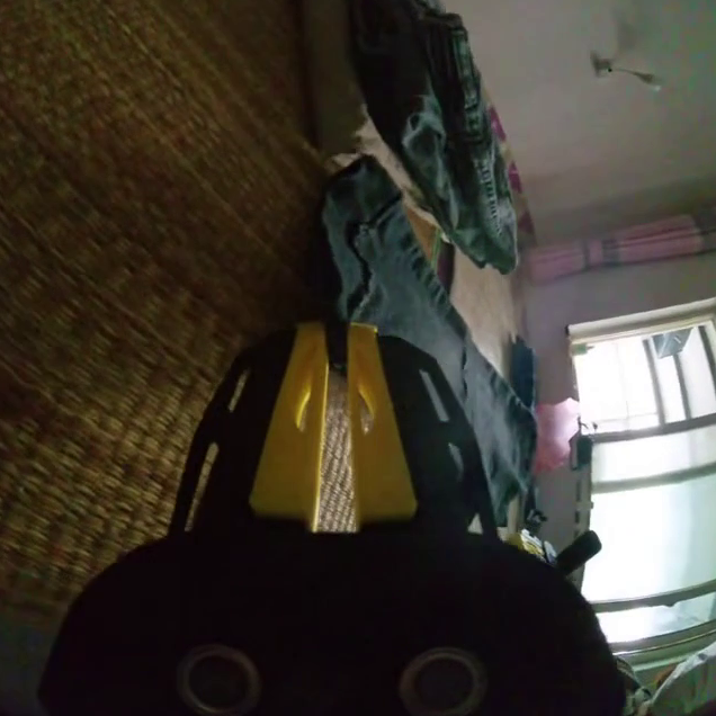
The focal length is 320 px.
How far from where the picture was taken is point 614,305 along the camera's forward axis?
6.514 feet

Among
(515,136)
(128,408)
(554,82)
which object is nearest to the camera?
(128,408)

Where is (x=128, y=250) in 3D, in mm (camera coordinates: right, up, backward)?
(-108, 48, -120)

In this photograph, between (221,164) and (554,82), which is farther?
(554,82)

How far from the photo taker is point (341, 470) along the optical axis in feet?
0.777

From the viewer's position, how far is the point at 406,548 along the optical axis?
54 millimetres

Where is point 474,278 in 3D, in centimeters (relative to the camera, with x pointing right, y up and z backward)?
(31.9, 21.0, -81.6)

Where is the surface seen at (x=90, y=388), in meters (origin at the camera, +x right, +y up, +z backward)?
(-0.110, -0.016, -0.104)

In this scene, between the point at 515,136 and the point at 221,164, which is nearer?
the point at 221,164

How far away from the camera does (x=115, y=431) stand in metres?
0.111

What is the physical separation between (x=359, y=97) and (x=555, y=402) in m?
2.336

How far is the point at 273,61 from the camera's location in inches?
8.05

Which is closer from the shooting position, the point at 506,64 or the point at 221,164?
the point at 221,164

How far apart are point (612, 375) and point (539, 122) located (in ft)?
6.275

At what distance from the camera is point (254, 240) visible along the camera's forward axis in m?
0.187

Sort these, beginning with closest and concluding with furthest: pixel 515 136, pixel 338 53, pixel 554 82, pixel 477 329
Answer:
pixel 338 53 < pixel 477 329 < pixel 554 82 < pixel 515 136

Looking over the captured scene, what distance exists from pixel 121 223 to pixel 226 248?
64 millimetres

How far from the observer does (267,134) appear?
19.9cm

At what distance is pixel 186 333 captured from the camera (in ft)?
0.477

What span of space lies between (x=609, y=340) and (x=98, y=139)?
9.216 ft

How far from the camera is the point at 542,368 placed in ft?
7.057

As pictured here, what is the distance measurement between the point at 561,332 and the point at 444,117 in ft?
7.957

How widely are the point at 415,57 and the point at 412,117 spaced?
0.067 m
